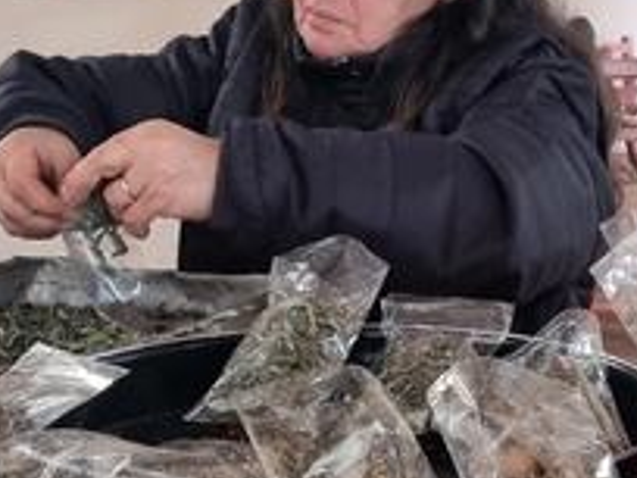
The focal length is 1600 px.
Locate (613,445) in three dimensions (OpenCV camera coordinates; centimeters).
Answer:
(15, 10, 80)

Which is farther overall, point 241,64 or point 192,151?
point 241,64

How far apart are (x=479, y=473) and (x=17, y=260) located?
0.75m

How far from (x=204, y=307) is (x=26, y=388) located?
1.26ft

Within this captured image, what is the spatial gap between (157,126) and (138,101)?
536mm

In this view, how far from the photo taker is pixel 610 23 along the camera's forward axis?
17.6 ft

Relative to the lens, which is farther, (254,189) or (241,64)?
(241,64)

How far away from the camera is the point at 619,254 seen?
2.56ft

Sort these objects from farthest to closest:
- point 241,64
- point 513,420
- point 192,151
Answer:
point 241,64 > point 192,151 > point 513,420

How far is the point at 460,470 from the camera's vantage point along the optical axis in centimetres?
72

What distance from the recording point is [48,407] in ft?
2.79

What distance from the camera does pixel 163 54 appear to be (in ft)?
5.91

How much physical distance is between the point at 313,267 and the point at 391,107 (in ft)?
1.78

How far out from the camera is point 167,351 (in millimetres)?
1010

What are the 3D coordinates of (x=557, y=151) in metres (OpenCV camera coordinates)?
(0.20, -0.07, 1.34)

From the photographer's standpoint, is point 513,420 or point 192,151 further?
point 192,151

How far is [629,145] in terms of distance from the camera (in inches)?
180

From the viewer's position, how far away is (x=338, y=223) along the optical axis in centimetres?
124

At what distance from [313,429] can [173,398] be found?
249mm

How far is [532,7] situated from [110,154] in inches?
20.6

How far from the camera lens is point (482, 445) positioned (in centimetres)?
73

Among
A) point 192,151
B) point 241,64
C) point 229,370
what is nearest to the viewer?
point 229,370

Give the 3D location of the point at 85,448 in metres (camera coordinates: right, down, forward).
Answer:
(-0.11, 0.10, 0.77)
